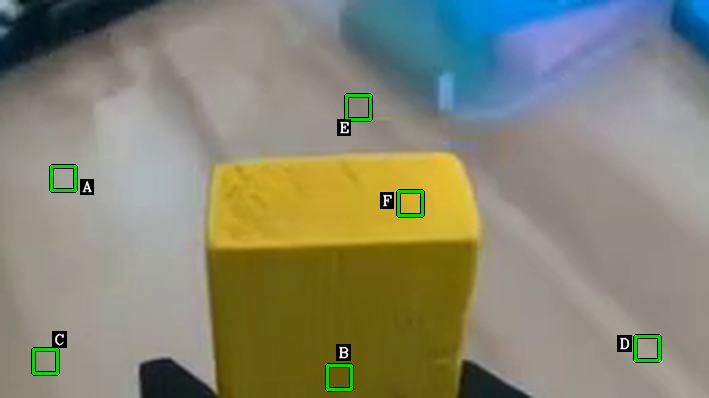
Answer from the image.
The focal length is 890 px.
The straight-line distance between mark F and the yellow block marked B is 0.02 meters.
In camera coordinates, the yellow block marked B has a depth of 0.09 meters.
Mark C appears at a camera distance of 0.33 meters.
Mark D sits 0.31 meters from the camera.
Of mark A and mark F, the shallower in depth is mark F.
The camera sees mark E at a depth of 0.41 meters.
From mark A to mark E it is 0.14 meters.
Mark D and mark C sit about 0.22 meters from each other.
